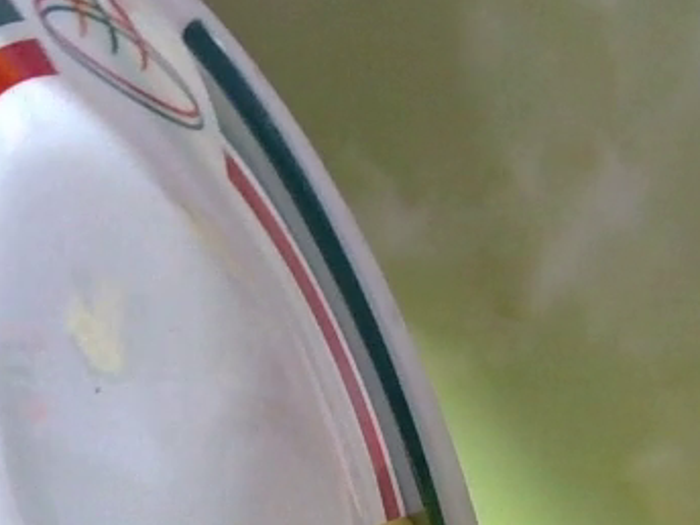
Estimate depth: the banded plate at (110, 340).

6.2 inches.

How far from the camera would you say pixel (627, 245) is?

3.4 inches.

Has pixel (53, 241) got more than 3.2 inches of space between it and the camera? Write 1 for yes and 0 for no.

1

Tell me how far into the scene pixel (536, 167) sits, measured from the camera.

3.6 inches.

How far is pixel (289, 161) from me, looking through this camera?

3.2 inches.

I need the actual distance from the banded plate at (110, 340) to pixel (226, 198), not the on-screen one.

2.1 inches.

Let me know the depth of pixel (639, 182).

3.3 inches.

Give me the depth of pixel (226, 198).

4.7 inches.

